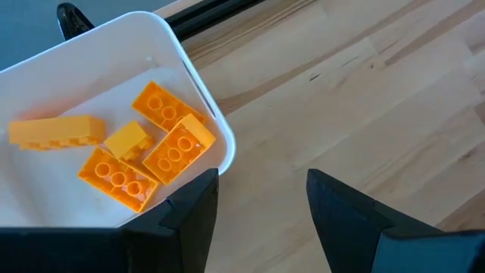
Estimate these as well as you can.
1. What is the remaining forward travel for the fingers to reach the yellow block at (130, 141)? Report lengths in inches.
4.1 in
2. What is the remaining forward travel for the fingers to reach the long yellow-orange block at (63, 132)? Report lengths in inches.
4.1 in
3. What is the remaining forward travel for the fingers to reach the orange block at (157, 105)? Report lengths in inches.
5.1 in
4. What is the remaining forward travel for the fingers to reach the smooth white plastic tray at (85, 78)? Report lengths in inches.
5.0 in
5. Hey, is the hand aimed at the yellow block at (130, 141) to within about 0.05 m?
No
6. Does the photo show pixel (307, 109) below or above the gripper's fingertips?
Above
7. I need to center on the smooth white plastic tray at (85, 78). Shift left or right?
Left
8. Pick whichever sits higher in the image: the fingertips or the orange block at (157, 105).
The orange block at (157, 105)
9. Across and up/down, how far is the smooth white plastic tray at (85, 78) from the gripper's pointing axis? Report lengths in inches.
6.1 in left, then 1.2 in up
